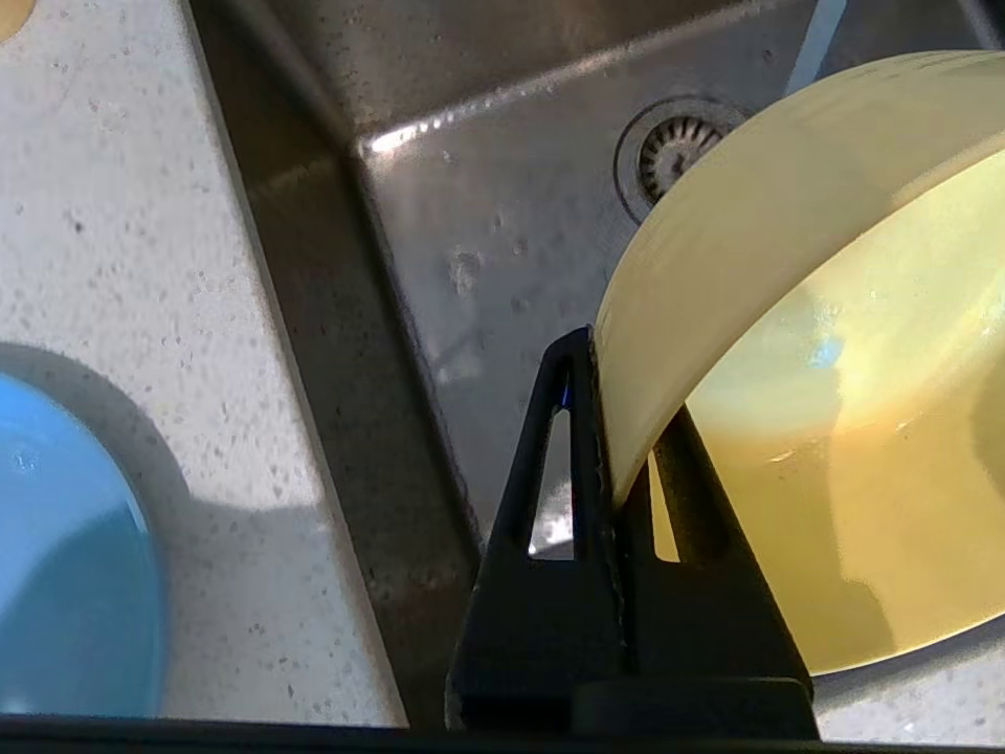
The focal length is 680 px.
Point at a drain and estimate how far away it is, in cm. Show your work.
Pixel: (674, 132)
Edge pixels: (617, 189), (709, 100)
Span in the image = sqrt((709 - 617)^2 + (189 - 100)^2) = 128 px
True span: about 9.4 cm
Distance from the camera = focal length * true span / span in the image = 680 * 9.4 / 128 = 49.9 cm
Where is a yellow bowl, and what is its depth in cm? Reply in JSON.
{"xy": [901, 294], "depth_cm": 14.8}
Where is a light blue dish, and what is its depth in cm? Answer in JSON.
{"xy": [8, 574], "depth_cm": 23.8}
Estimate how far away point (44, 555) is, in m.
0.237
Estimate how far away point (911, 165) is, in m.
0.072
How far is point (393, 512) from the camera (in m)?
0.314
